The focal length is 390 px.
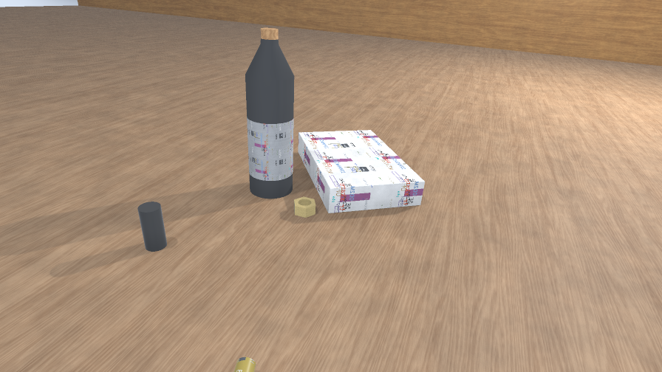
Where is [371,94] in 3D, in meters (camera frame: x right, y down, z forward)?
(0.164, -0.371, 1.575)

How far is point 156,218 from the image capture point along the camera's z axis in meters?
0.580

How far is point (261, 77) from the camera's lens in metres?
0.663

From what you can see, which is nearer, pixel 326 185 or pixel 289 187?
pixel 326 185

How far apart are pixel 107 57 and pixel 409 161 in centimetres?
171.2

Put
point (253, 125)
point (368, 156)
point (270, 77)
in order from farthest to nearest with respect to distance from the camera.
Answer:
1. point (368, 156)
2. point (253, 125)
3. point (270, 77)

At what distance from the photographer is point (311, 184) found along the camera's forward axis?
83.7cm

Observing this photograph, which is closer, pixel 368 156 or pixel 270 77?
pixel 270 77

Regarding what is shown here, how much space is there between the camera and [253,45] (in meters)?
2.591

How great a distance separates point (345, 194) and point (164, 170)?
0.419 m

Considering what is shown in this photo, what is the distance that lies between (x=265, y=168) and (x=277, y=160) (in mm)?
28

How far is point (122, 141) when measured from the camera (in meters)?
0.986

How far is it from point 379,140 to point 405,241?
34.9cm

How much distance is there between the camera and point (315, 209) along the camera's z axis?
72.1 centimetres

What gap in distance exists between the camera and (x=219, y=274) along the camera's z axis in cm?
56.4

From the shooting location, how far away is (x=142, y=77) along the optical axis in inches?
62.96

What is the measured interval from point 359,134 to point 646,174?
0.748 m

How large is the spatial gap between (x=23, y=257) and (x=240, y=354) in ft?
1.256

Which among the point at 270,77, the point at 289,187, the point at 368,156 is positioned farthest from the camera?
the point at 368,156

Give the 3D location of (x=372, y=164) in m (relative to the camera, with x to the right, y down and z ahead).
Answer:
(0.088, -0.044, 0.813)

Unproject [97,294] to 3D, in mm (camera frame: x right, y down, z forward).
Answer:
(-310, 145, 514)

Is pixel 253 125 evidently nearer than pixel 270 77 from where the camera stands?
No

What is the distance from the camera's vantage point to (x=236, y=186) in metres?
0.807
